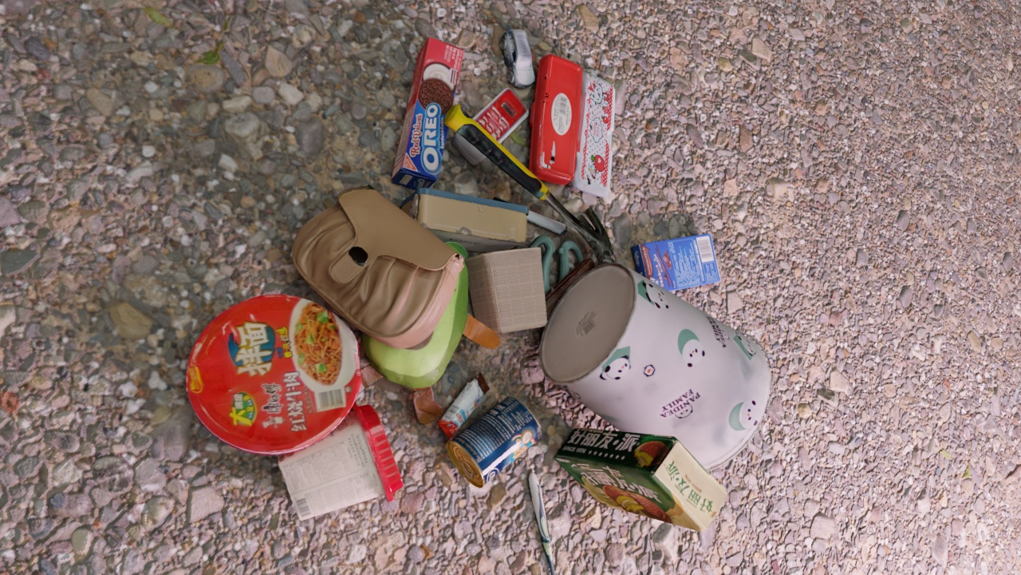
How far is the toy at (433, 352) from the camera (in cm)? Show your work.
Opposite edges: (467, 269), (368, 377)
Real size ≈ 19.1 cm
Size in pixels = √((467 - 368)² + (377 - 269)²) = 147 px
Focal length ≈ 730 px
Depth = focal length · real size / size in pixels = 730 · 19.1 / 147 = 94.9 cm
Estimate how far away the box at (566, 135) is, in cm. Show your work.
Opposite edges: (569, 60), (563, 184)
Real size ≈ 19.6 cm
Size in pixels = √((569 - 563)² + (184 - 60)²) = 124 px
Depth = focal length · real size / size in pixels = 730 · 19.6 / 124 = 115.4 cm
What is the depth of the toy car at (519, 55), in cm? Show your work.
Opposite edges: (510, 29), (525, 88)
Real size ≈ 9.3 cm
Size in pixels = √((525 - 510)² + (88 - 29)²) = 61 px
Depth = focal length · real size / size in pixels = 730 · 9.3 / 61 = 111.3 cm
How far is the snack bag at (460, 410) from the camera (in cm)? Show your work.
Opposite edges: (484, 379), (442, 431)
Real size ≈ 9.2 cm
Size in pixels = √((484 - 442)² + (431 - 379)²) = 67 px
Depth = focal length · real size / size in pixels = 730 · 9.2 / 67 = 100.2 cm
